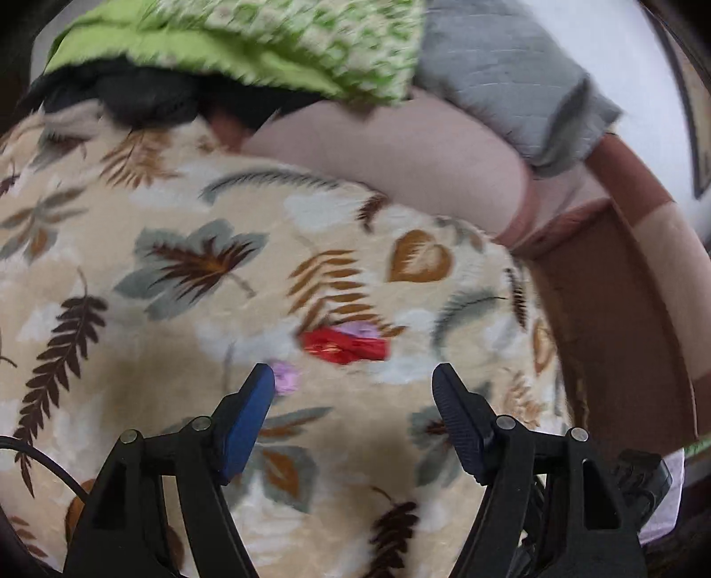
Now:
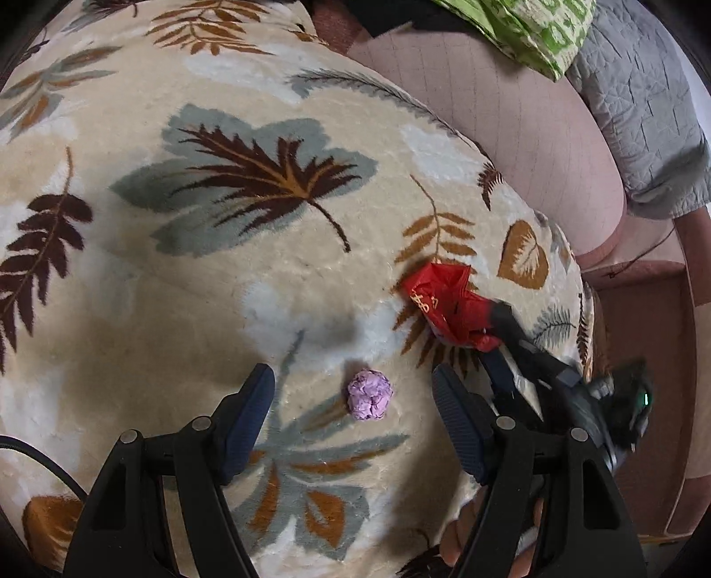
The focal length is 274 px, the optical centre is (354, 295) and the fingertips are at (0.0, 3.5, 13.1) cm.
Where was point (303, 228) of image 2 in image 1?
[224, 290]
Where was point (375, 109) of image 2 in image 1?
[263, 193]
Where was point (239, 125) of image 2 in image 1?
[177, 237]
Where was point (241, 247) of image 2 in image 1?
[192, 308]
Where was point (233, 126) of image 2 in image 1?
[174, 239]
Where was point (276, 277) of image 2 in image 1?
[212, 319]
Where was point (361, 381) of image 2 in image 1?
[278, 370]
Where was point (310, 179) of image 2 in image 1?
[224, 260]
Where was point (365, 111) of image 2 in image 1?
[256, 199]
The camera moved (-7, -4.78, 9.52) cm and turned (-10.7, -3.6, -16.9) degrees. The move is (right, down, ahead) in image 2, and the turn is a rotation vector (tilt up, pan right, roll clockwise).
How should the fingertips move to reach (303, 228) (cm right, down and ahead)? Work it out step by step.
Same point in image 1: (224, 290)
Lens distortion: too large to triangulate
Estimated depth ≈ 15.6 cm
Right of the camera ≈ -3.0 cm
Down from the camera ≈ -4.0 cm
From the fingertips = (right, down, depth) − fingertips = (-3.0, -4.0, 15.6) − (0.0, 3.5, 13.1) = (-3.0, -7.5, 2.5) cm
Would the fingertips close on that exact spot? no
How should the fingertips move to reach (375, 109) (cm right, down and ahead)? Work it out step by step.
Same point in image 1: (263, 193)
Lens distortion: too large to triangulate
Estimated depth ≈ 22.0 cm
Right of the camera ≈ 2.0 cm
Down from the camera ≈ -18.1 cm
From the fingertips = (right, down, depth) − fingertips = (2.0, -18.1, 22.0) − (0.0, 3.5, 13.1) = (2.0, -21.6, 8.9) cm
Would the fingertips close on that exact spot? no
